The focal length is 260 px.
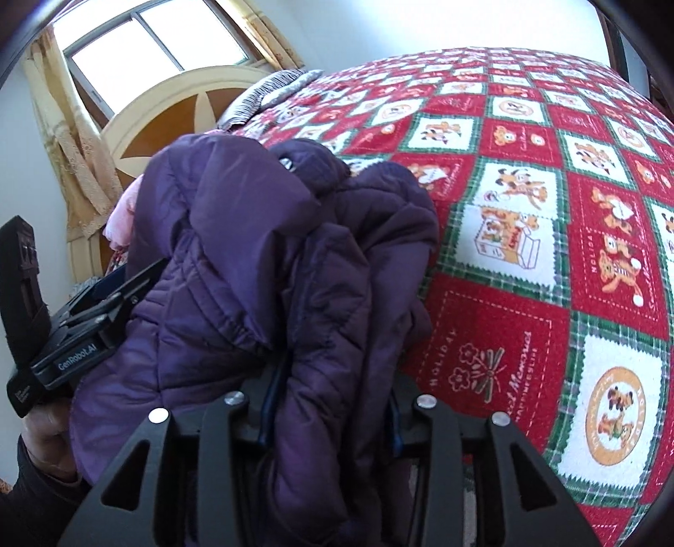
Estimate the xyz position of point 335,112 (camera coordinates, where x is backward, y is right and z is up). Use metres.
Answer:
(-0.468, 0.011, 0.389)

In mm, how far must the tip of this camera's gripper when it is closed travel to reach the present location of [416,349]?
46

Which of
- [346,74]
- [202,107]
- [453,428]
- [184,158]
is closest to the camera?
[453,428]

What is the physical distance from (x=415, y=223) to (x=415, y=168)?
0.441 feet

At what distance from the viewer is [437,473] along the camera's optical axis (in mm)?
47

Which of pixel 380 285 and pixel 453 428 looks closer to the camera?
pixel 453 428

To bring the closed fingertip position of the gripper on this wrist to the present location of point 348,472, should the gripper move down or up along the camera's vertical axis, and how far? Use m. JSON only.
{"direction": "down", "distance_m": 0.032}

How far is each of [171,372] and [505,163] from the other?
0.939ft

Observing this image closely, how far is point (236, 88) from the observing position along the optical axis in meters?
1.138

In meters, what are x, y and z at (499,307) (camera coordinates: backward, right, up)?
(-0.121, 0.094, -0.010)

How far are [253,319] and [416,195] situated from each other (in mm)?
113

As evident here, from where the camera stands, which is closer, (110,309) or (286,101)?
(110,309)

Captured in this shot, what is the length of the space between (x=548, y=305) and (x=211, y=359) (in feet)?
0.562

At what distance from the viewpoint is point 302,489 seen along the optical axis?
0.063m

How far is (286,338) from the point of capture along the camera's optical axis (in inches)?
3.96

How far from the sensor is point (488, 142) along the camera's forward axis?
19.8 centimetres

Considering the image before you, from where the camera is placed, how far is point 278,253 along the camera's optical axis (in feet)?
0.319

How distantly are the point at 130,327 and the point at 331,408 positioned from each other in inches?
4.22

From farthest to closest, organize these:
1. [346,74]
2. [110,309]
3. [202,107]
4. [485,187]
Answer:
[202,107] > [346,74] > [485,187] > [110,309]

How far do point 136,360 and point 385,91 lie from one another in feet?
2.051

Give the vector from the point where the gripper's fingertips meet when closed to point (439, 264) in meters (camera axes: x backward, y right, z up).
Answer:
(-0.026, 0.069, 0.052)

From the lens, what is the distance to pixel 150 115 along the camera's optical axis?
2.747ft

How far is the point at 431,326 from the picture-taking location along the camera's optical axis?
0.128m

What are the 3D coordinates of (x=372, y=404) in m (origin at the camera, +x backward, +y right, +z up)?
(-0.083, 0.015, -0.040)

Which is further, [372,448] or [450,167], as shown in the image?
[450,167]

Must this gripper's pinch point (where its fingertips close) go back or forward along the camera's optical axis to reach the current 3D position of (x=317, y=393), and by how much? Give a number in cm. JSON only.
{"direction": "back", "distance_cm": 4.8}

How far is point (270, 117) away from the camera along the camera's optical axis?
2.605ft
